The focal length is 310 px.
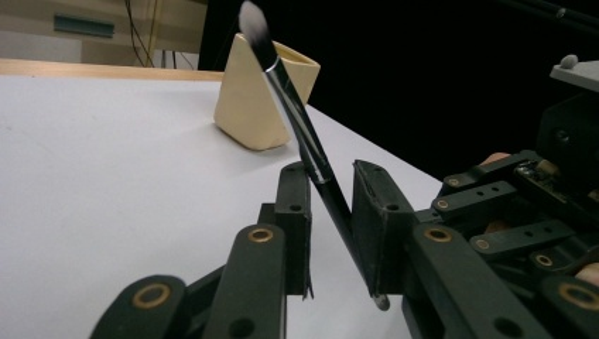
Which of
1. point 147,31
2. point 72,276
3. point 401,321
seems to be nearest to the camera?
point 72,276

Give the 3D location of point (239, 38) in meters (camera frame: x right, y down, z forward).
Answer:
(-0.062, -0.135, 0.315)

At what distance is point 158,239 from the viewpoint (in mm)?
201

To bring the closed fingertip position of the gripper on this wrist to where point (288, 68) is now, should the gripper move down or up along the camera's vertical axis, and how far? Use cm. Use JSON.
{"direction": "up", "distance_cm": 10.7}

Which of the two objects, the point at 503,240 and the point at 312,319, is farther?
the point at 312,319

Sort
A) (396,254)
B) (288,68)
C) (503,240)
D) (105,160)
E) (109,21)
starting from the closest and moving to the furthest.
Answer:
1. (396,254)
2. (503,240)
3. (105,160)
4. (288,68)
5. (109,21)

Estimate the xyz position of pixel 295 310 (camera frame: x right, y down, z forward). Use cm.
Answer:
(-0.3, 8.9, 19.5)

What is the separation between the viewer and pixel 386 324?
8.31 inches

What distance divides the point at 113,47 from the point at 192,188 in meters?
1.686

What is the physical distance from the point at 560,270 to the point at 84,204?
0.260m

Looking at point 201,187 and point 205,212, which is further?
point 201,187

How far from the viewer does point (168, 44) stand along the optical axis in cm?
151.0

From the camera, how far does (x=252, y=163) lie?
330mm

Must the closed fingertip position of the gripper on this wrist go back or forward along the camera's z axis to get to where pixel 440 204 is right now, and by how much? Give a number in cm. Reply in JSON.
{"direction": "forward", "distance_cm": 3.7}

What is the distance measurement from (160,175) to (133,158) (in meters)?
0.030

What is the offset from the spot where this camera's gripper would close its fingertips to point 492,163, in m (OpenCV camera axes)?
(0.097, -0.011, 0.056)

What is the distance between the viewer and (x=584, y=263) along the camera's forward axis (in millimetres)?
125

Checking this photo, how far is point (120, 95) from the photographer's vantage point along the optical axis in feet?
1.144

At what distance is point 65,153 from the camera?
23.7 cm

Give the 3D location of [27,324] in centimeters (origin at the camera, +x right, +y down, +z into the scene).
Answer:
(-12.2, 6.9, 13.7)

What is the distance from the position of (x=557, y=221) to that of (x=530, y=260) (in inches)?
1.26

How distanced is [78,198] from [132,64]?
1555 millimetres

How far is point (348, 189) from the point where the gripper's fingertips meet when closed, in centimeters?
25.0

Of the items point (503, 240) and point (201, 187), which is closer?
point (503, 240)

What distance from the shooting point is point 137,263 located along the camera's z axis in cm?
18.1

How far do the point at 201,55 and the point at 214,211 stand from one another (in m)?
1.400

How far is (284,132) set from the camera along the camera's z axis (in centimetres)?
36.2
